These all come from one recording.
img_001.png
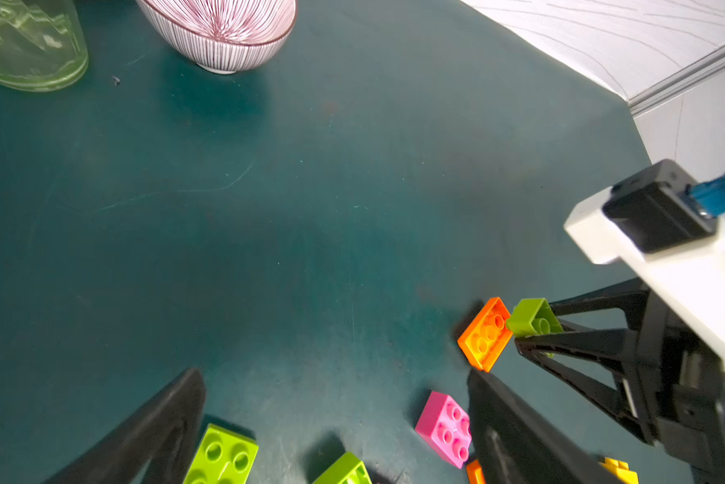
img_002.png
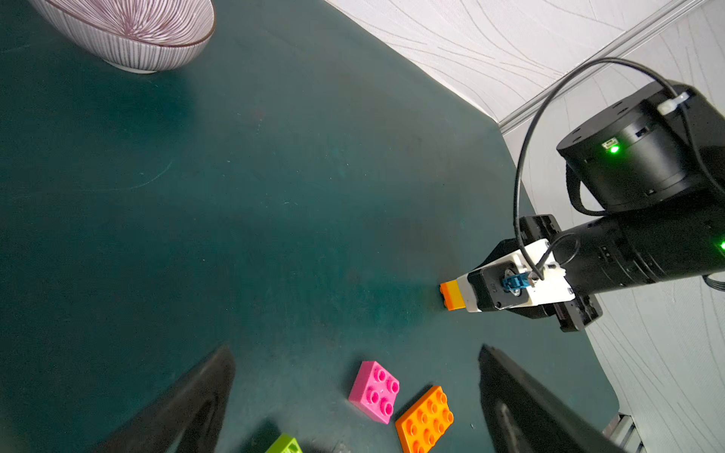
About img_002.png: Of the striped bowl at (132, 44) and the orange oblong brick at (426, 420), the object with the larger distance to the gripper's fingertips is the striped bowl.
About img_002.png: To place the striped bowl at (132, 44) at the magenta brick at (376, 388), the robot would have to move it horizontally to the right in the image.
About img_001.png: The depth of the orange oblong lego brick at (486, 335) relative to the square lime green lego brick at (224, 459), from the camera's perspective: farther.
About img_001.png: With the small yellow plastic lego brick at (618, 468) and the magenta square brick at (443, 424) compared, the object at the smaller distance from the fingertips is the magenta square brick.
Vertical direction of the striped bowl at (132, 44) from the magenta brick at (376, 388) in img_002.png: up
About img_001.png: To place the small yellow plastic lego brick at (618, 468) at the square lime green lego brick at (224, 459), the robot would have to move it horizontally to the left in the image.
